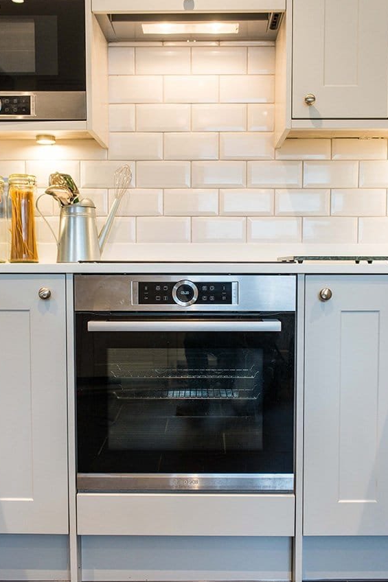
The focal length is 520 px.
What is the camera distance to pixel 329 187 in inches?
80.8

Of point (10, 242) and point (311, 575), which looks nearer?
point (311, 575)

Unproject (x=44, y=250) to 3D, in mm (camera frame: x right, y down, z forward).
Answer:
(-595, -163, 2068)

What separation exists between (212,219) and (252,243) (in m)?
0.19

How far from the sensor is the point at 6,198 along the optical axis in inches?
74.1

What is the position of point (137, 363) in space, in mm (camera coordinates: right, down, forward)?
(-165, 213, 1518)

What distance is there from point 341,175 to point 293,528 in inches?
51.5

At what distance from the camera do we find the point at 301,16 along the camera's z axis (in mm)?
1715

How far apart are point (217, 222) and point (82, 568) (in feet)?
4.28

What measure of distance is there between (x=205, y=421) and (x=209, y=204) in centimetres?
91

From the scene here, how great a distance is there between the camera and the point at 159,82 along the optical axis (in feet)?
6.68

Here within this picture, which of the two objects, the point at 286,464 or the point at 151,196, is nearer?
the point at 286,464

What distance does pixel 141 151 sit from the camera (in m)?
2.06

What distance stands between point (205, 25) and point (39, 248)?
40.9 inches

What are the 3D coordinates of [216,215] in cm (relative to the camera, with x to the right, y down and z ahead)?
(9, -30, 206)

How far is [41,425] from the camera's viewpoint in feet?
4.98

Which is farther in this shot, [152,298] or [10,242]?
[10,242]

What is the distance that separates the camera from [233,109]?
204cm

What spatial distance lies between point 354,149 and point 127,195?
36.0 inches

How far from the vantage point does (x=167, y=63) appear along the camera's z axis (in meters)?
2.03

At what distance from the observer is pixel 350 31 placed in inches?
67.7
